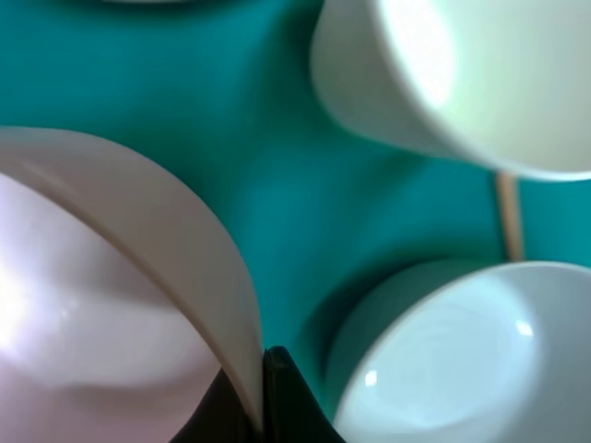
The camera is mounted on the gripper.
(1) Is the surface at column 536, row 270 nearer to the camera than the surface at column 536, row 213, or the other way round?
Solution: the surface at column 536, row 270
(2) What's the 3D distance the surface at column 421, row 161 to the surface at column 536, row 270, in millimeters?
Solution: approximately 55 millimeters
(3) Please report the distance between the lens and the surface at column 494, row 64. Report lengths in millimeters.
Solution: approximately 142 millimeters
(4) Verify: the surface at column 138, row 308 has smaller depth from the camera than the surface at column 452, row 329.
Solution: yes
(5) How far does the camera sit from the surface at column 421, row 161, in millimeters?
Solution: approximately 162 millimeters
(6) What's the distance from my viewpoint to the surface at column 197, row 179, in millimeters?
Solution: approximately 147 millimeters
